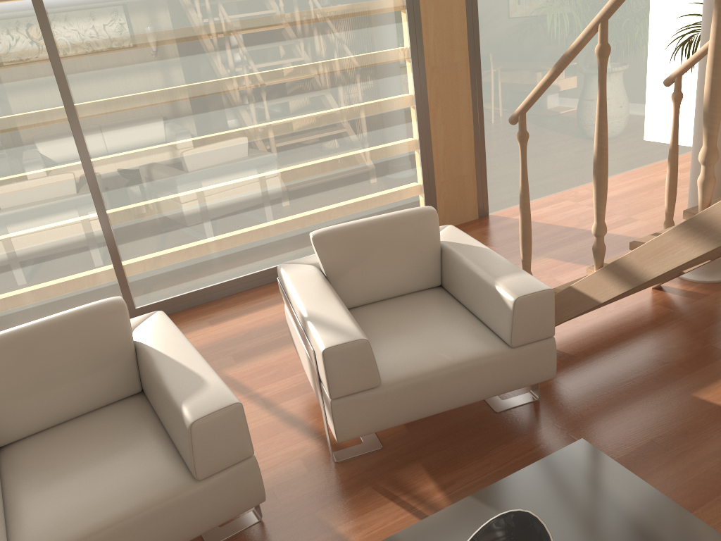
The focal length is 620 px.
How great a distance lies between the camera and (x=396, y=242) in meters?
2.73

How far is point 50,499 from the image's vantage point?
183cm

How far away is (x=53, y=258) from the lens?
3522mm

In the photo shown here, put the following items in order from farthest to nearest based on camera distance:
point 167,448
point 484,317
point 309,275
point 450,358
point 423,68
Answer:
point 423,68
point 309,275
point 484,317
point 450,358
point 167,448

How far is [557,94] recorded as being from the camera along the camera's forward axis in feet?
15.7

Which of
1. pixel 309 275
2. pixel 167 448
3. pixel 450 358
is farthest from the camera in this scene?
pixel 309 275

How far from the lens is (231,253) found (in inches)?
156

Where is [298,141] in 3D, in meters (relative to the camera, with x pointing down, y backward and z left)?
(-0.82, -3.95, 0.39)

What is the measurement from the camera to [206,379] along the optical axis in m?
1.98

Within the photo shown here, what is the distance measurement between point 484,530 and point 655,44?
483cm

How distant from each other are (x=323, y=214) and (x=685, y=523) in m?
2.99

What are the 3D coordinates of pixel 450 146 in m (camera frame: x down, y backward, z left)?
(-0.89, -4.48, -0.65)

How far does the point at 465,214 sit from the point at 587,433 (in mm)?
2561

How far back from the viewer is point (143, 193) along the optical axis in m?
3.61

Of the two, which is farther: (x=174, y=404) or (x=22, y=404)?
(x=22, y=404)

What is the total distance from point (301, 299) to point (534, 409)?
41.4 inches

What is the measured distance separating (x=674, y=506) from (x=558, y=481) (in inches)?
11.6

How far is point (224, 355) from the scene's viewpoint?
332 cm

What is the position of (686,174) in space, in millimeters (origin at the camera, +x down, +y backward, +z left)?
(-786, -5109, -2665)

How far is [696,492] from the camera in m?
2.05

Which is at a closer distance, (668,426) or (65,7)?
(668,426)

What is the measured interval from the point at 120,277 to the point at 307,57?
1739mm

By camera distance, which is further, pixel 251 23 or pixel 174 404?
pixel 251 23
